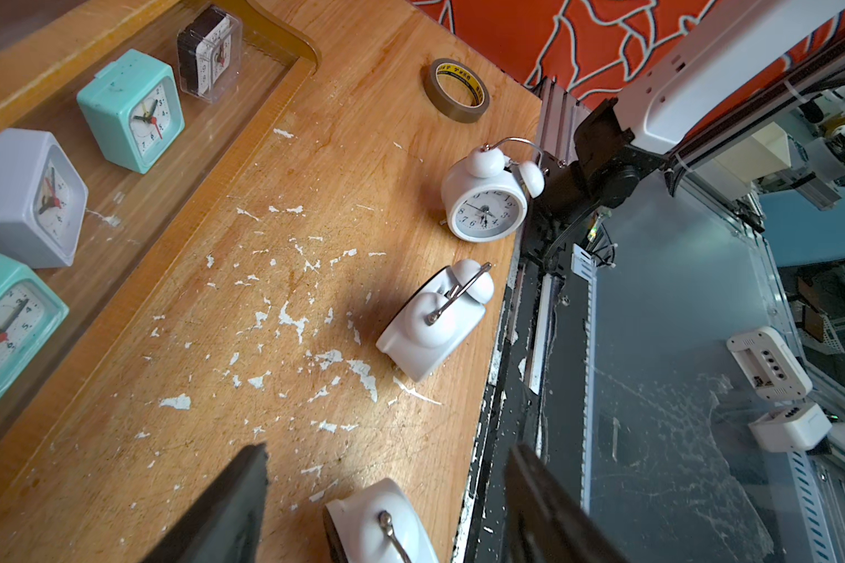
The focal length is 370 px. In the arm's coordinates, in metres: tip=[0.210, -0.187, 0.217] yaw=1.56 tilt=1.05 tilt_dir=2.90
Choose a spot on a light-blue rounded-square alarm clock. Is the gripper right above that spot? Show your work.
Light-blue rounded-square alarm clock: at (129, 102)
Where the gripper would land: (271, 477)
Error right in the image ≈ -0.133 m
Error up in the image ≈ 0.201 m
Image right, in the arm's axes = (cos(yaw), sin(yaw)) = (cos(1.56), sin(1.56)) = (0.011, 1.000)
Image up, in the arm's axes = (-sin(yaw), cos(yaw)) = (-1.000, 0.011)
Move = error right * image right + error up * image up = -0.133 * (0.011, 1.000) + 0.201 * (-1.000, 0.011) = (-0.202, -0.131) m
Goal = tip + move = (0.210, -0.187) + (-0.202, -0.131) = (0.008, -0.318) m
Distance to move = sqrt((-0.202)^2 + (-0.131)^2) = 0.241 m
Lined up (within 0.02 m)? 0.241 >= 0.02, so no
